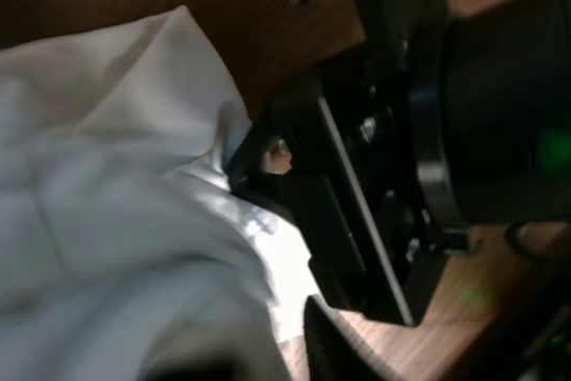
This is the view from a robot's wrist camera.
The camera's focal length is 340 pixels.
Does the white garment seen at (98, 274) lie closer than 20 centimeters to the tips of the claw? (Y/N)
Y.
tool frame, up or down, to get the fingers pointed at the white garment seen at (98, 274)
Down.
